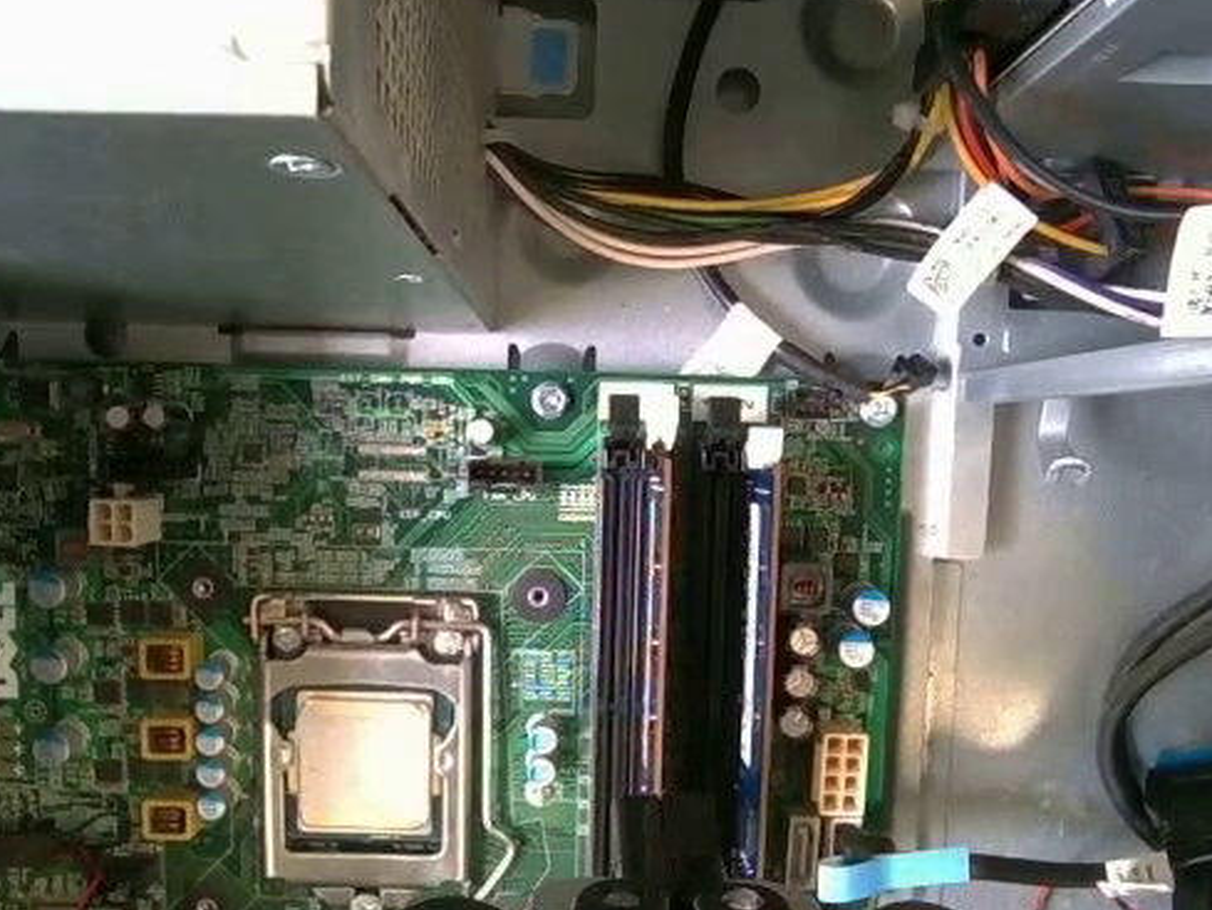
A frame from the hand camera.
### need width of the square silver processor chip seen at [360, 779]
Approx. 3.0 cm.

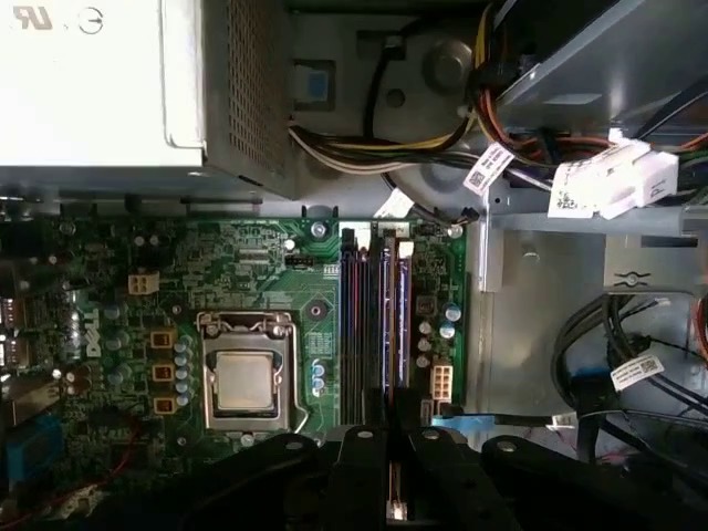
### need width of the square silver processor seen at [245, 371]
Approx. 3.0 cm.

